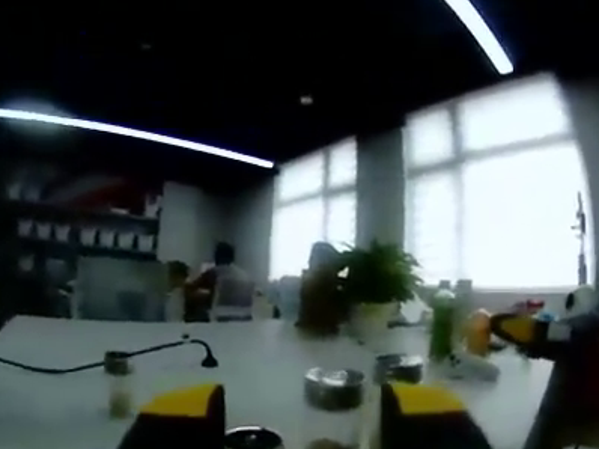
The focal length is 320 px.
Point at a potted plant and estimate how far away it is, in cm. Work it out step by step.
Pixel: (381, 281)
Edge pixels: (346, 293), (420, 280)
Apparent size = sqrt((420 - 346)^2 + (293 - 280)^2) = 75 px
Real size ≈ 28.5 cm
Depth = focal length * real size / apparent size = 320 * 28.5 / 75 = 121.6 cm
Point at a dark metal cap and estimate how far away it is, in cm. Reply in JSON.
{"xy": [328, 387], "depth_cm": 23.7}
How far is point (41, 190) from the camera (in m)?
3.654
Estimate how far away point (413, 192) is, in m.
2.920
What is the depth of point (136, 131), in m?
3.109
